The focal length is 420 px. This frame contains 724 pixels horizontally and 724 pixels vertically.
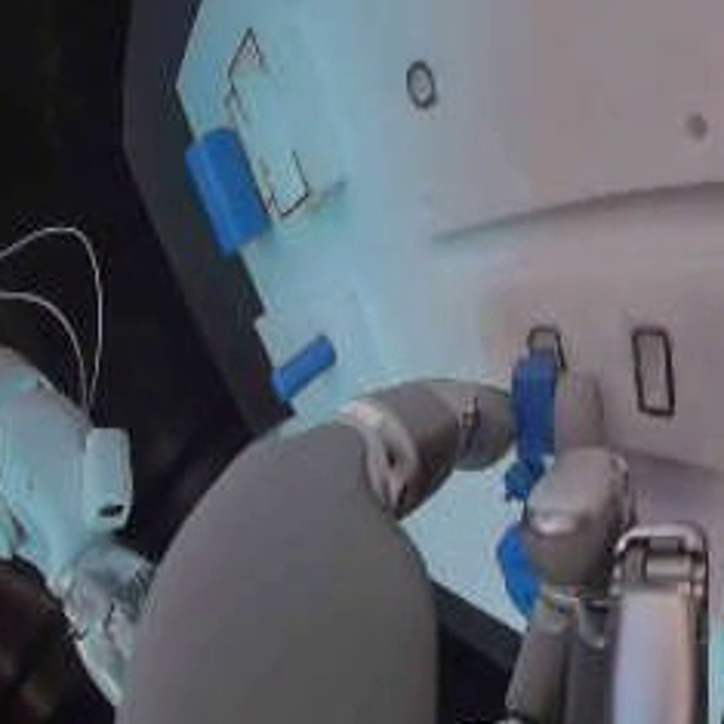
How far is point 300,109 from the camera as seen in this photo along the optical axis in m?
0.179

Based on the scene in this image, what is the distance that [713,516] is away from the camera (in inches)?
3.97

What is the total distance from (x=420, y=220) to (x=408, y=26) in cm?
5.6

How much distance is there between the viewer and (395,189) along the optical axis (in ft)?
0.542

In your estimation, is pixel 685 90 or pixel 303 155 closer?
pixel 685 90

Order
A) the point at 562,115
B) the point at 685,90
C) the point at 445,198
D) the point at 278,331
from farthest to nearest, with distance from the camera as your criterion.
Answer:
the point at 278,331 > the point at 445,198 > the point at 562,115 > the point at 685,90

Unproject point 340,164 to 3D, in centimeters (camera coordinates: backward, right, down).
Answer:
(-18.8, -1.2, -7.1)

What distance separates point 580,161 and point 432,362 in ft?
0.352

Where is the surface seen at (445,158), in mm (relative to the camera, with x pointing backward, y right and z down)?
(-135, 25, -55)

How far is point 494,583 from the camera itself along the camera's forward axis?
0.259 m

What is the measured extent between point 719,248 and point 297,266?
0.226 metres

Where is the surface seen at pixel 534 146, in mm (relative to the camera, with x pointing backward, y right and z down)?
(-107, 44, -51)

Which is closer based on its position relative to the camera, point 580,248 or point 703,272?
point 703,272

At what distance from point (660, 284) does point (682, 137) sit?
32 mm

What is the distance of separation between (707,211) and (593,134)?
33 mm

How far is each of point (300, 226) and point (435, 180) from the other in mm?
119

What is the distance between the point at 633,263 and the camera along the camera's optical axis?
9.7 centimetres

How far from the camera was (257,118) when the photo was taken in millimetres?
199

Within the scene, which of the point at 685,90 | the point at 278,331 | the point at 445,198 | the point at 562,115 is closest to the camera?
the point at 685,90

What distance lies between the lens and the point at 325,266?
0.238 metres

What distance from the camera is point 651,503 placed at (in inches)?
4.85

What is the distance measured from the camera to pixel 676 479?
0.110 meters

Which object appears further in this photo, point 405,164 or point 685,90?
point 405,164
